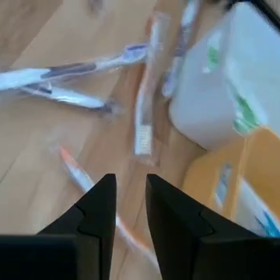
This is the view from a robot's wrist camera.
- Find the left/right offset of the orange toothbrush at x=79, y=175 relative to the tips of the gripper. I need it in cm. No need to be exact. Reply in plain English.
- The sideways correction needed to align the end effector with the orange toothbrush at x=79, y=175 is 3 cm to the left.
